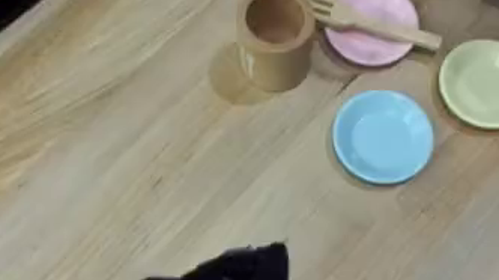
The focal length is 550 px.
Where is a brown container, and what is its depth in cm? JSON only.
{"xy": [275, 20], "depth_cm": 42.3}
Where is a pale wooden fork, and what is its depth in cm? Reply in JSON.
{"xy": [335, 14], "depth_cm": 44.8}
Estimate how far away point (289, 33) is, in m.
0.430
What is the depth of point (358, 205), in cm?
42.3
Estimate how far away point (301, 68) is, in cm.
42.9
